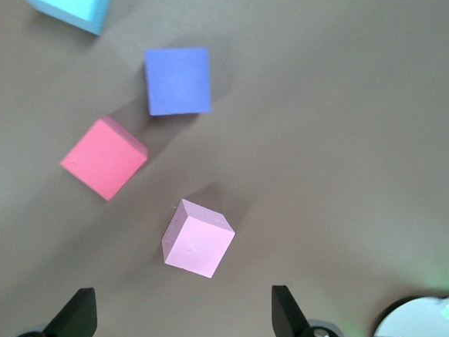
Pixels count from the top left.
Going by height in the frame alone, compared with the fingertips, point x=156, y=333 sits lower.
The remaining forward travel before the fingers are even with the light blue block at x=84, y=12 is 11 centimeters.
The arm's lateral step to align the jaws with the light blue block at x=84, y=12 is 9 centimeters to the left.
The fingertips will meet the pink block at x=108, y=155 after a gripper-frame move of 8 centimeters to the left, 7 centimeters up and 14 centimeters forward.
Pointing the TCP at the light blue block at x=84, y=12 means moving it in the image up.
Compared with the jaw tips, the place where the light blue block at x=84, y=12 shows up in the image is higher.
